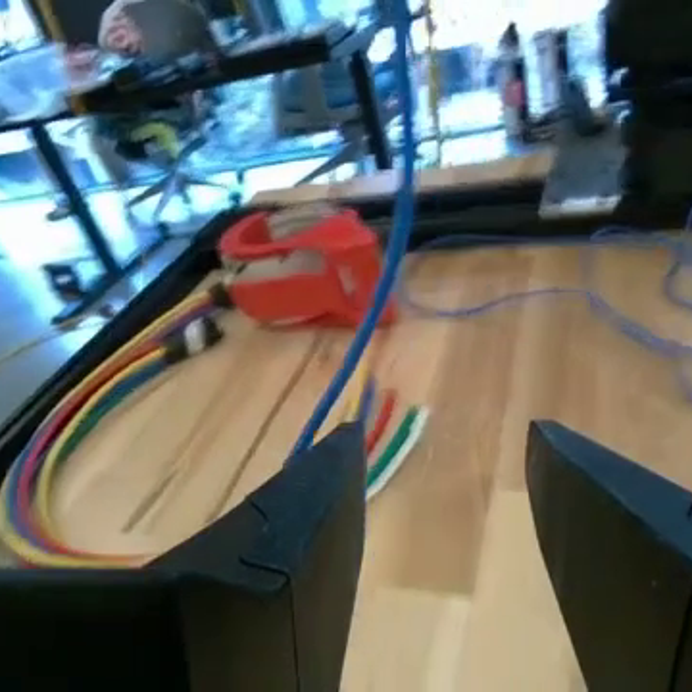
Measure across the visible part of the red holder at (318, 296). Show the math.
Physical span: about 6.0 cm
Edges: (299, 231), (299, 323)
Apparent span = 323 - 231 = 92 px
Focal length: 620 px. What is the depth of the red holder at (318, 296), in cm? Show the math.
Distance from the camera = focal length * physical span / apparent span = 620 * 6.0 / 92 = 40.4 cm
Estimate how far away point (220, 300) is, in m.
0.477
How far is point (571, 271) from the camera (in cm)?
40.9
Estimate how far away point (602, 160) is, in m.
0.475
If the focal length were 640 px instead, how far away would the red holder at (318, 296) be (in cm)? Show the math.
Distance from the camera = focal length * physical span / apparent span = 640 * 6.0 / 92 = 41.7 cm
